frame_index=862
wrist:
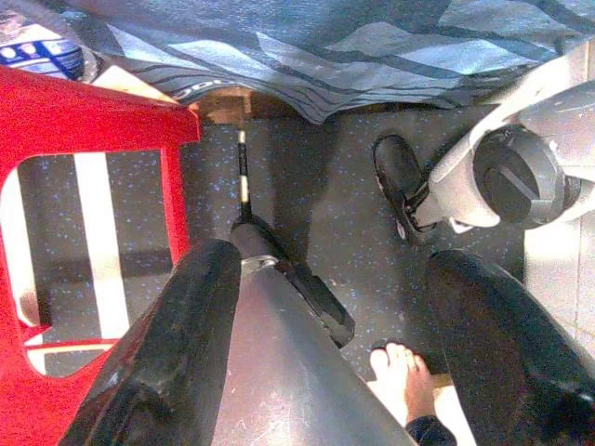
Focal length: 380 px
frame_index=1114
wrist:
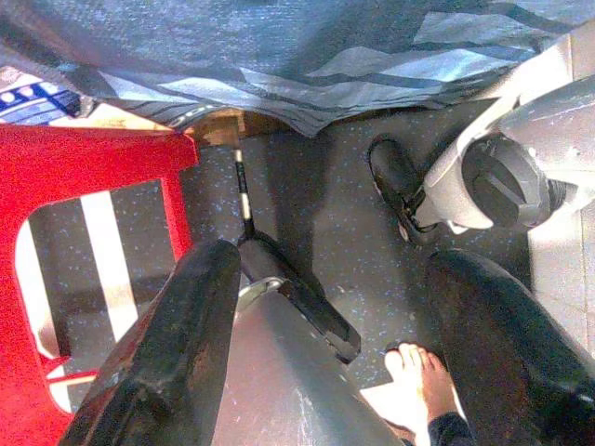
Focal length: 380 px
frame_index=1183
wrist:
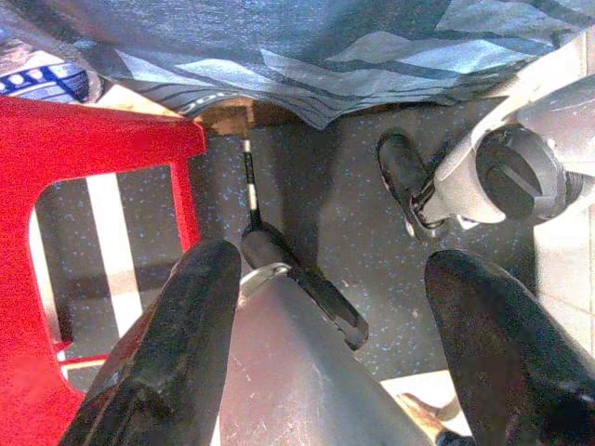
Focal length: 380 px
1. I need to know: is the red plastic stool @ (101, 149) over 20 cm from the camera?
Yes.
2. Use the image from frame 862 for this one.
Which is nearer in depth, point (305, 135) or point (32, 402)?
Point (32, 402).
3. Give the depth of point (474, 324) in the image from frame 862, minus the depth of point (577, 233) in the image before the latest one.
-56.7 cm.
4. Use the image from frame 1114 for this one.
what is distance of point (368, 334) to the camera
Approximately 70.9 cm.
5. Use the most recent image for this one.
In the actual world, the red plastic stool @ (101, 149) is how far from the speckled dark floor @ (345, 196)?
Approximately 42.0 cm.
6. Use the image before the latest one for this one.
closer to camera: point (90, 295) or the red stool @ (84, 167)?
The red stool @ (84, 167).
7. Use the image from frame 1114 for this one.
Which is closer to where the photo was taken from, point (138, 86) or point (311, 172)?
Point (138, 86).
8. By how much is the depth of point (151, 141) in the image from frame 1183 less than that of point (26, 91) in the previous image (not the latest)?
11.9 cm.
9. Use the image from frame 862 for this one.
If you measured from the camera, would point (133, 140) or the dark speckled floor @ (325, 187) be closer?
Point (133, 140).
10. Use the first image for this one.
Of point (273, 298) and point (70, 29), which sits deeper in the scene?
Point (70, 29).
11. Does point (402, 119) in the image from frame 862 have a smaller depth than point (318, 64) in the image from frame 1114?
No.
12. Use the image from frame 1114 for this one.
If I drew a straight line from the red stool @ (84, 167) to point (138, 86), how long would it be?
Approximately 8.5 cm.
